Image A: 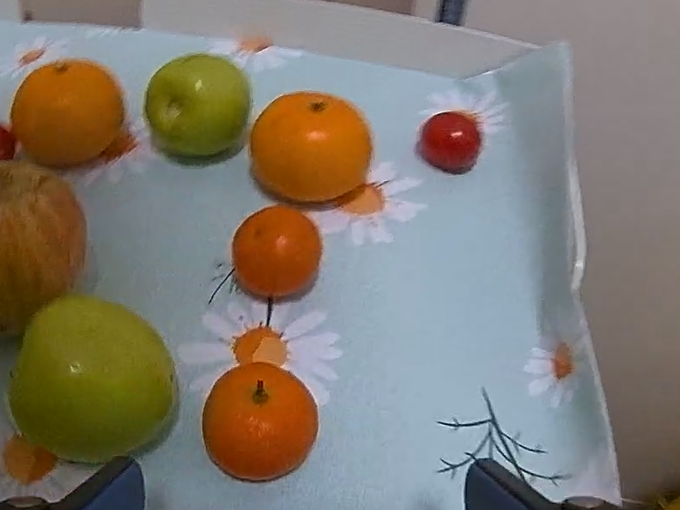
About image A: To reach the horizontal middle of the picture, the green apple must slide right.
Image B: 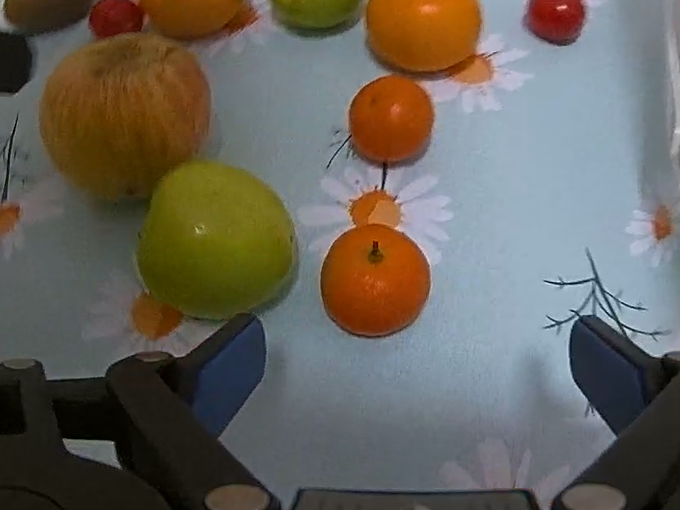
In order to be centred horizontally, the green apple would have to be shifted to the right.
